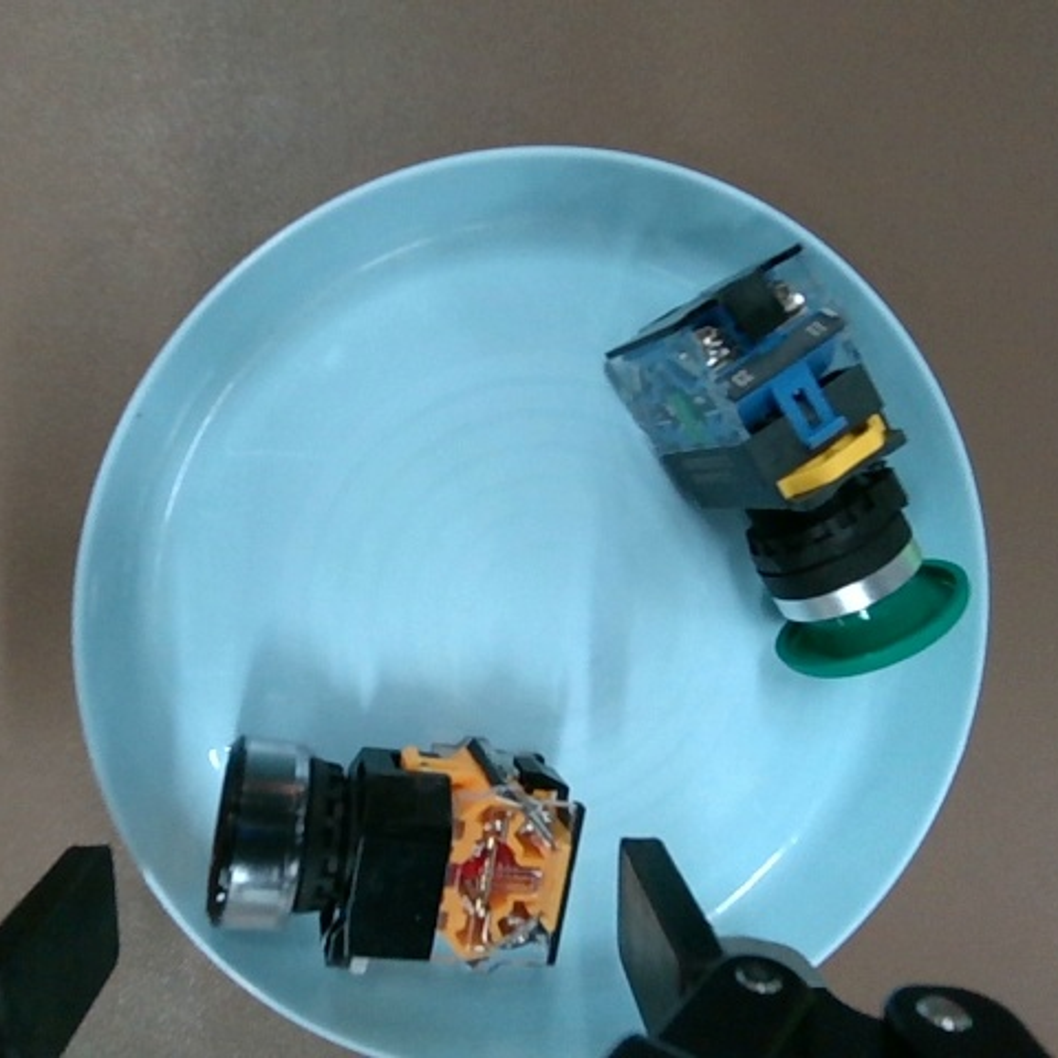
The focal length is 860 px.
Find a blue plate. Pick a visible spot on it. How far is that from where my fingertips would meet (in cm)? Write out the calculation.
Where the fingertips would meet: pixel (372, 861), depth ≈ 16.4 cm
Blue plate: pixel (386, 519), depth ≈ 17.9 cm
Forward = object depth - fingertip depth = 17.9 - 16.4 = 1.5 cm
Right of the fingertips ≈ 0.2 cm
Down from the fingertips ≈ -6.6 cm
Straight-line distance = sqrt(forward^2 + right^2 + down^2) = sqrt(1.5^2 + 0.2^2 + (-6.6)^2) = 6.8 cm
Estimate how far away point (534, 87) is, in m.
0.18
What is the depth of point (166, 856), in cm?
16.3
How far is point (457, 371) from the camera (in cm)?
17.8
